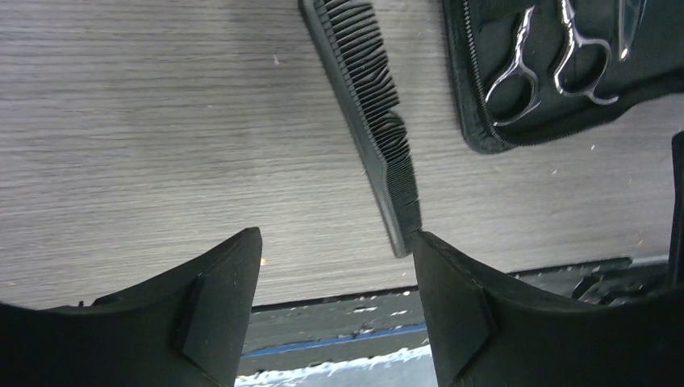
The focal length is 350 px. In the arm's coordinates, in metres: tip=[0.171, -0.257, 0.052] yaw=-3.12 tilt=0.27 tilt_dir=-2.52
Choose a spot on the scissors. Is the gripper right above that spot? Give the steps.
Scissors: at (576, 40)
Spot straight below the gripper: (317, 180)
Offset right in the image ~ 0.107 m
Offset up in the image ~ 0.067 m
Image right, in the arm's axes = (cos(yaw), sin(yaw)) = (cos(-3.12), sin(-3.12)) = (-1.000, -0.022)
Image up, in the arm's axes = (-sin(yaw), cos(yaw)) = (0.022, -1.000)
Move = offset right * image right + offset up * image up = 0.107 * (-1.000, -0.022) + 0.067 * (0.022, -1.000) = (-0.106, -0.069) m
Goal = tip + move = (0.171, -0.257) + (-0.106, -0.069) = (0.065, -0.326) m
Length of the move = sqrt((-0.106)**2 + (-0.069)**2) = 0.126 m
Lined up (within 0.02 m)? 0.126 >= 0.02, so no
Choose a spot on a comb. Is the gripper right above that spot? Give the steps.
Comb: at (340, 20)
Spot straight below the gripper: (317, 180)
Offset right in the image ~ 0.012 m
Offset up in the image ~ 0.077 m
Image right, in the arm's axes = (cos(yaw), sin(yaw)) = (cos(-3.12), sin(-3.12)) = (-1.000, -0.022)
Image up, in the arm's axes = (-sin(yaw), cos(yaw)) = (0.022, -1.000)
Move = offset right * image right + offset up * image up = 0.012 * (-1.000, -0.022) + 0.077 * (0.022, -1.000) = (-0.010, -0.077) m
Goal = tip + move = (0.171, -0.257) + (-0.010, -0.077) = (0.161, -0.334) m
Length of the move = sqrt((-0.010)**2 + (-0.077)**2) = 0.078 m
Lined up (within 0.02 m)? 0.078 >= 0.02, so no
